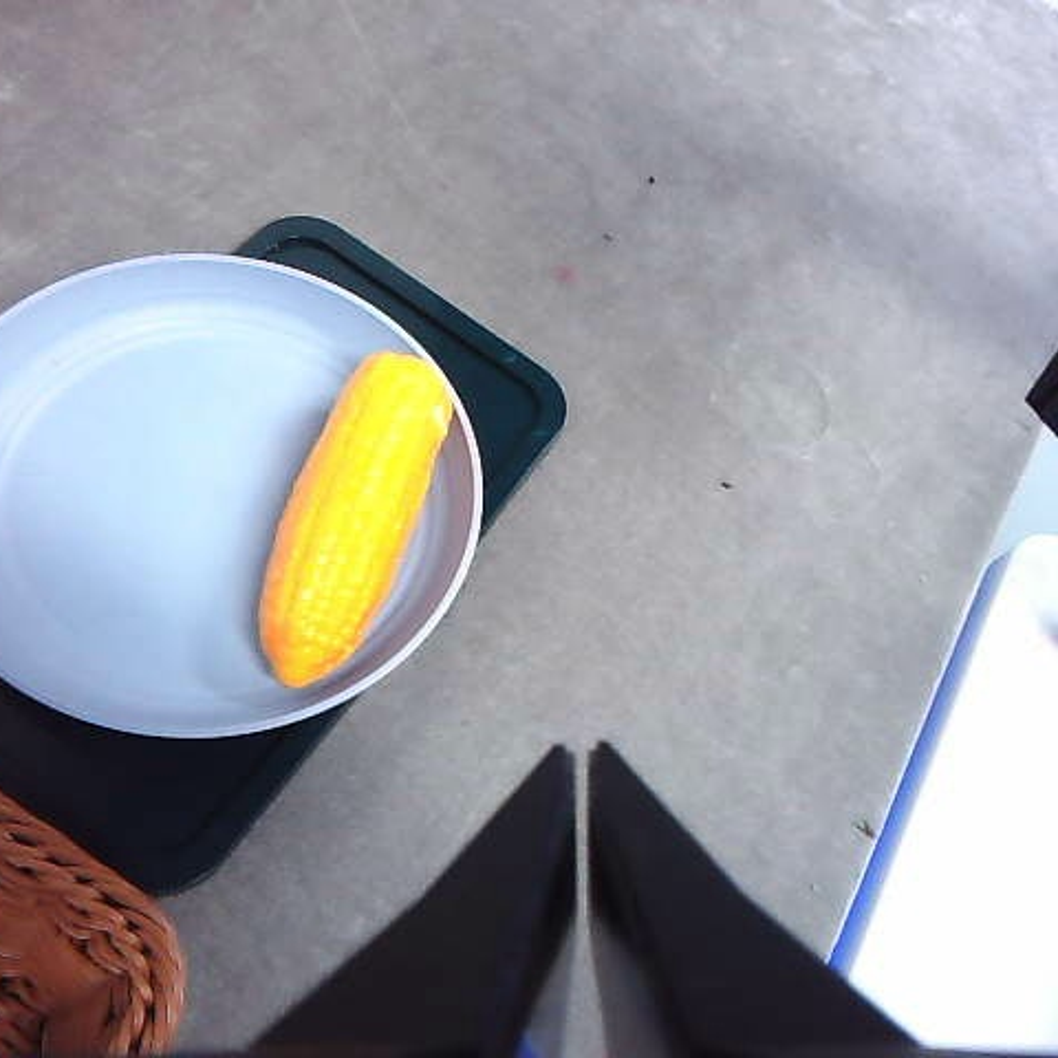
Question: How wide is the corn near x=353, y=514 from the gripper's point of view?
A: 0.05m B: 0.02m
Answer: A

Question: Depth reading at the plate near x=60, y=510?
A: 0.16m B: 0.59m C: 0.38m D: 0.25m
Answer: C

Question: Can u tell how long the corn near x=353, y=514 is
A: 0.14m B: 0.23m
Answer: A

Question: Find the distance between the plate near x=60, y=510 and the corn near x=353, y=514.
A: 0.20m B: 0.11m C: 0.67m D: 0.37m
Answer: B

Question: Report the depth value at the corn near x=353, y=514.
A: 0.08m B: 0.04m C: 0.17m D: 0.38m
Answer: D

